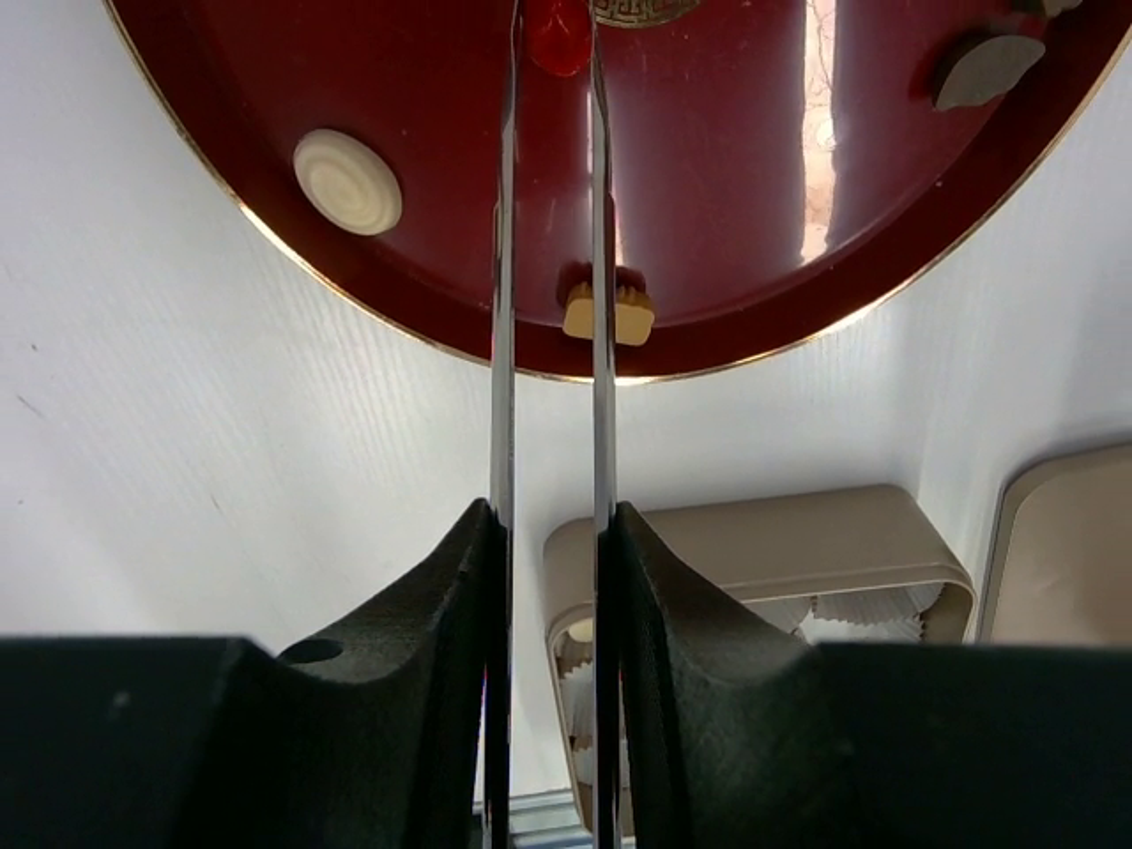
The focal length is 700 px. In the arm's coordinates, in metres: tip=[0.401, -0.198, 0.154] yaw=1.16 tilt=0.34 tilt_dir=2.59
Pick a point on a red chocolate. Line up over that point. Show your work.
Red chocolate: at (559, 43)
Going straight down, the gripper lands at: (537, 297)
Offset right in the image: about 0.007 m
Offset up in the image: about 0.086 m
Image right, in the arm's axes = (cos(yaw), sin(yaw)) = (cos(1.16), sin(1.16)) = (0.399, 0.917)
Image up, in the arm's axes = (-sin(yaw), cos(yaw)) = (-0.917, 0.399)
Move = offset right * image right + offset up * image up = 0.007 * (0.399, 0.917) + 0.086 * (-0.917, 0.399) = (-0.076, 0.041) m
Target = tip + move = (0.401, -0.198) + (-0.076, 0.041) = (0.325, -0.157) m
Distance to move = sqrt((-0.076)^2 + 0.041^2) = 0.086 m
Already lined up (within 0.02 m)? 0.086 >= 0.02, so no
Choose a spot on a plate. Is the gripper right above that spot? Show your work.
Plate: at (759, 213)
Going straight down, the gripper lands at: (537, 297)
Offset right in the image: about 0.080 m
Offset up in the image: about 0.032 m
Image right, in the arm's axes = (cos(yaw), sin(yaw)) = (cos(1.16), sin(1.16)) = (0.399, 0.917)
Image up, in the arm's axes = (-sin(yaw), cos(yaw)) = (-0.917, 0.399)
Move = offset right * image right + offset up * image up = 0.080 * (0.399, 0.917) + 0.032 * (-0.917, 0.399) = (0.003, 0.086) m
Target = tip + move = (0.401, -0.198) + (0.003, 0.086) = (0.404, -0.112) m
Distance to move = sqrt(0.003^2 + 0.086^2) = 0.086 m
Lined up (within 0.02 m)? 0.086 >= 0.02, so no
